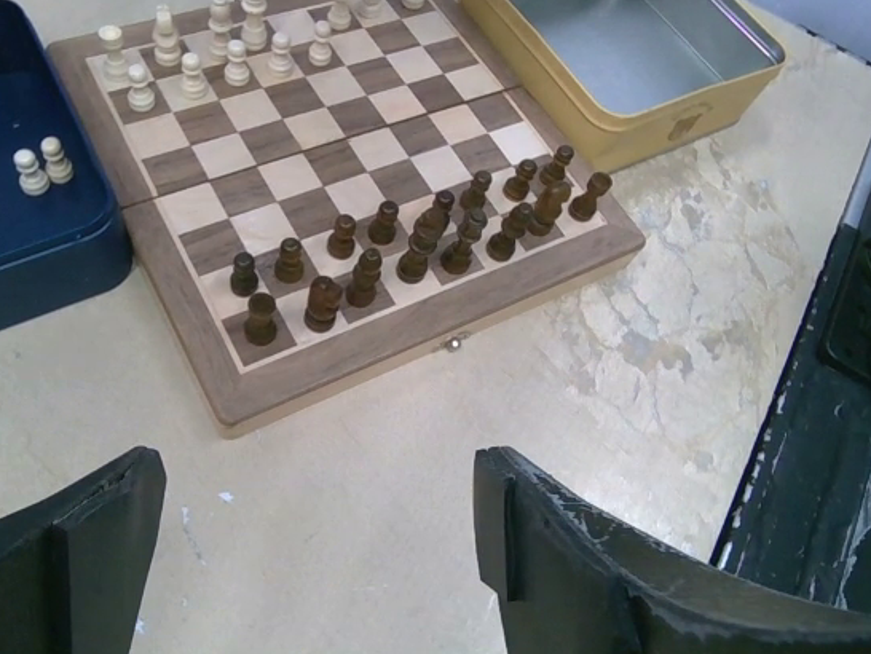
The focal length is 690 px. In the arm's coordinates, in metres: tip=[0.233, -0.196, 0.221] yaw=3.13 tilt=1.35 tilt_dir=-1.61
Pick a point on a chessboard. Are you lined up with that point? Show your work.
Chessboard: pixel (236, 166)
Where the gripper would land if lowered straight down: (293, 612)
Error right in the picture ≈ -0.047 m
Error up in the picture ≈ 0.246 m
Picture right, in the arm's axes = (cos(yaw), sin(yaw)) = (cos(3.13), sin(3.13)) = (-1.000, 0.012)
Picture up, in the arm's axes = (-sin(yaw), cos(yaw)) = (-0.012, -1.000)
Move = error right × picture right + error up × picture up = -0.047 × (-1.000, 0.012) + 0.246 × (-0.012, -1.000) = (0.044, -0.247) m
New position = tip + move = (0.233, -0.196) + (0.044, -0.247) = (0.277, -0.443) m
Distance to move = √(0.044² + (-0.247)²) = 0.251 m
Lined up (within 0.02 m)? 0.251 ≥ 0.02, so no
